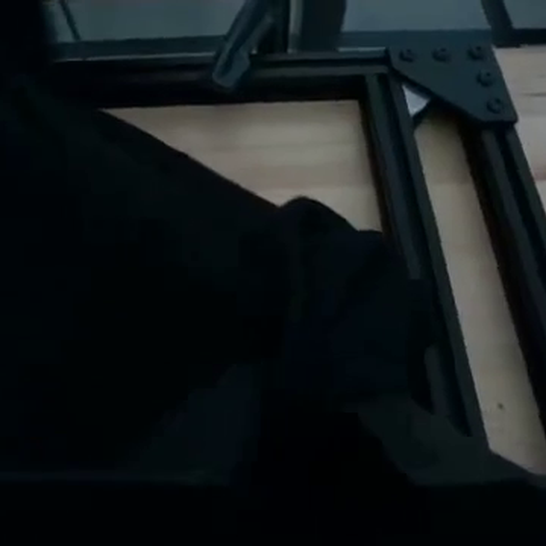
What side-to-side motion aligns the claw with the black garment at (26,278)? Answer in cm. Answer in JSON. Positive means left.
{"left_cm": 8.9}
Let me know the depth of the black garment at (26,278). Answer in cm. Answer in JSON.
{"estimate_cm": 18.3}
